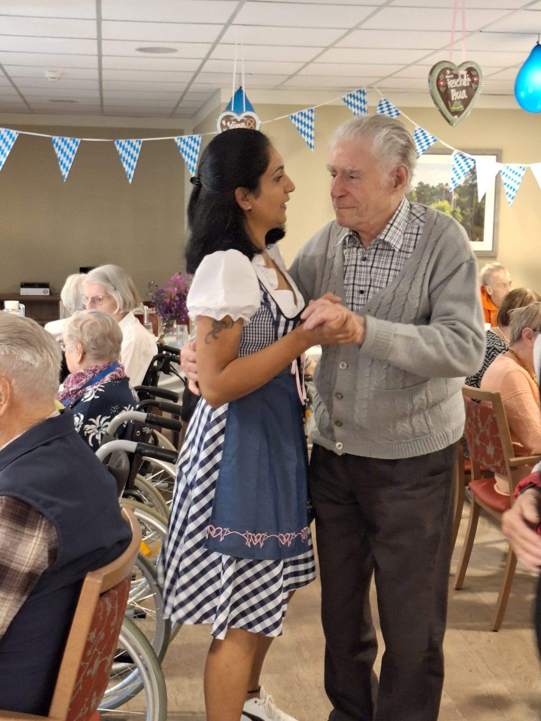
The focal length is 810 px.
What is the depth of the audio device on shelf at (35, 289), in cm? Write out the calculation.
Opposite edges: (19, 289), (50, 289)
Actual size ≈ 35.9 cm
Size in pixels = 50 - 19 = 31 px
Distance = focal length · actual size / size in pixels = 810 · 35.9 / 31 = 938.0 cm
